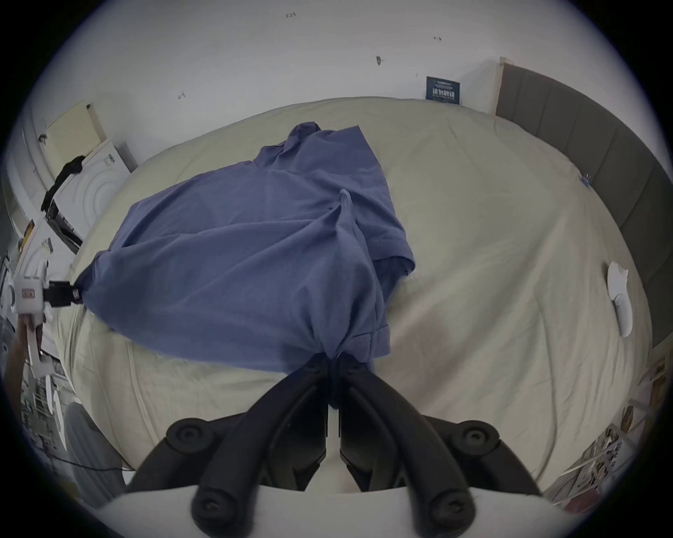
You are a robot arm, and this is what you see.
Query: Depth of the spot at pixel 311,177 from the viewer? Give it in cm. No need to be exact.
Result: 24
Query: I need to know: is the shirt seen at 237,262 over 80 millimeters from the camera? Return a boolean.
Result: True
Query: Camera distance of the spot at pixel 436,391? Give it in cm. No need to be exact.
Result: 11
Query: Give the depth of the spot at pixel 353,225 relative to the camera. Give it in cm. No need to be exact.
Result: 16
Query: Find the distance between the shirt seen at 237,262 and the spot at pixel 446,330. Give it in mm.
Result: 192
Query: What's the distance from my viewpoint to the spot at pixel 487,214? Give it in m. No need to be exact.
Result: 0.20
